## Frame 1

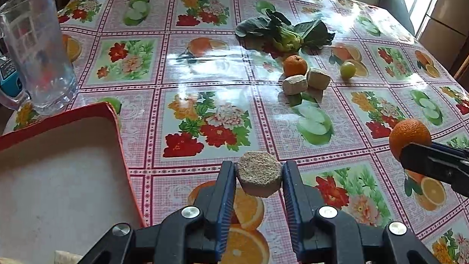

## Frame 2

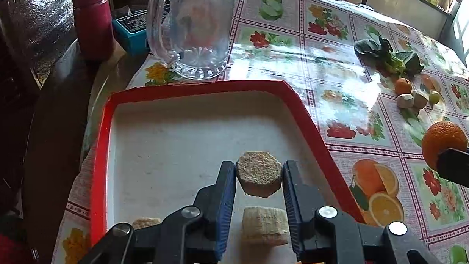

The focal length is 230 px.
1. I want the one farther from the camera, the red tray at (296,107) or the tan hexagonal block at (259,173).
the red tray
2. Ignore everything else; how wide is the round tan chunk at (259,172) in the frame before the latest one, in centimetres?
around 2.2 centimeters
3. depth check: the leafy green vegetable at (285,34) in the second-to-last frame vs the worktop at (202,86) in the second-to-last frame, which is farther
the leafy green vegetable
